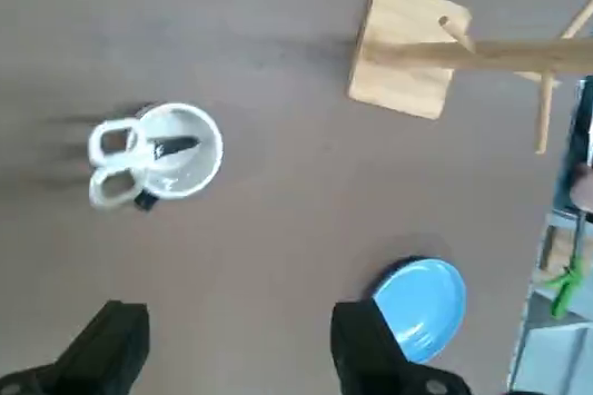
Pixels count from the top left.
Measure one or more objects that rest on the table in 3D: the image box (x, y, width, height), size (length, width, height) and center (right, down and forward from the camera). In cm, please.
white mug: [88, 102, 136, 106], [12.6, 9.6, 13.2], [-14.3, -5.0, 43.6] cm

